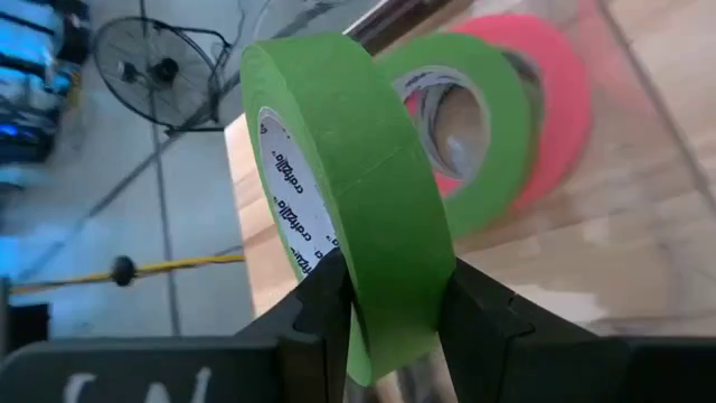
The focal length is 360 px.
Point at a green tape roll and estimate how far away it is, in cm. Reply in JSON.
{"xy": [347, 177], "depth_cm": 8.2}
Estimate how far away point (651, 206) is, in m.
0.193
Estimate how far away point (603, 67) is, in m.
0.211
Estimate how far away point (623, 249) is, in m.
0.199
